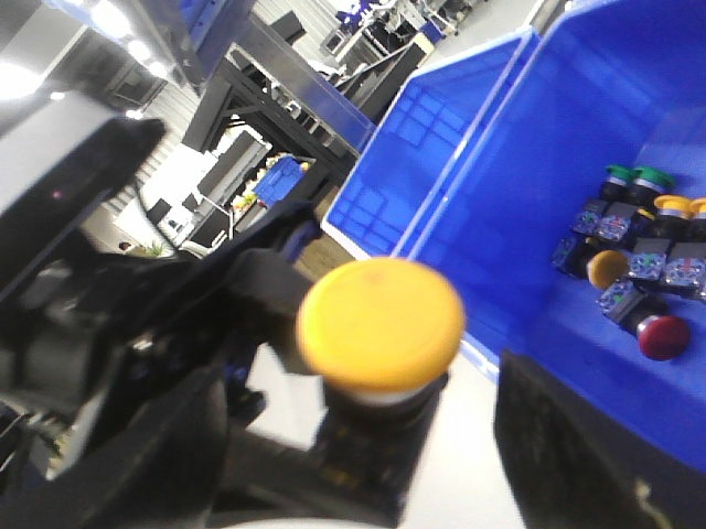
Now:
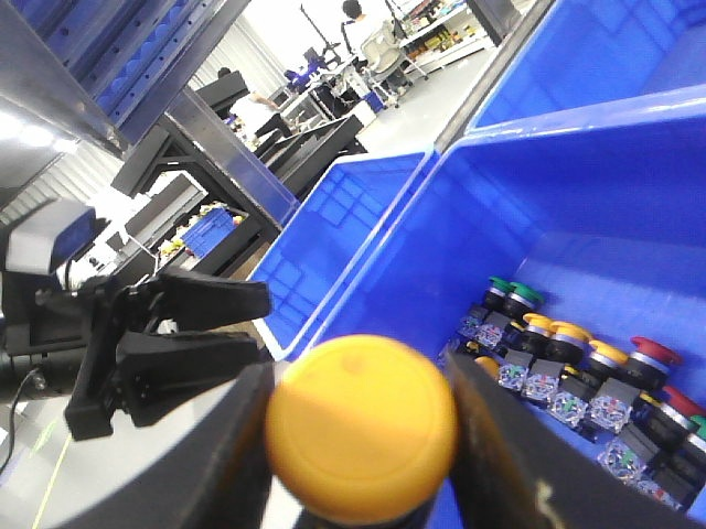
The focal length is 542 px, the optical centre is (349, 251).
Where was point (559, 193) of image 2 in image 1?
[692, 55]
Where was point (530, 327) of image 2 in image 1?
[663, 212]
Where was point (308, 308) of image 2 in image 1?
[393, 234]
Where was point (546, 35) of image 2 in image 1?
out of view
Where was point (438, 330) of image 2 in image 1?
[548, 231]
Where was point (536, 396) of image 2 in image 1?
[680, 282]
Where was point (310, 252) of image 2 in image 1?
[391, 177]
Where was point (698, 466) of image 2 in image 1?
out of view
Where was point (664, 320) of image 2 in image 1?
out of view
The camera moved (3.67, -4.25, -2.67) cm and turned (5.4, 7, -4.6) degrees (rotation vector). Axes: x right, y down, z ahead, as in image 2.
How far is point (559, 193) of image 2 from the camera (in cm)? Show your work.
In image 1: (692, 55)
Lens distortion: small
Without the rotation = (692, 55) rotated by (-5.4, -7, 4.6) degrees = (609, 145)
Shift in x = 609 - 559 = 50 px
Pixels from centre = 609 - 349 = 260 px
Depth = (focal length * move right - pixels from centre * move ahead) / shift = (542 * 3.67 - 260 * (-2.67)) / 50 = (1989.14 - (-694.2)) / 50 = 2683.34 / 50 = 53.7 cm
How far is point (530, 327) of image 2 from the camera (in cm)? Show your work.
In image 1: (663, 212)
Lens distortion: small
Without the rotation = (663, 212) rotated by (-5.4, -7, 4.6) degrees = (580, 285)
Shift in x = 580 - 530 = 50 px
Pixels from centre = 580 - 349 = 231 px
Depth = (focal length * move right - pixels from centre * move ahead) / shift = (542 * 3.67 - 231 * (-2.67)) / 50 = (1989.14 - (-616.77)) / 50 = 2605.91 / 50 = 52.1 cm
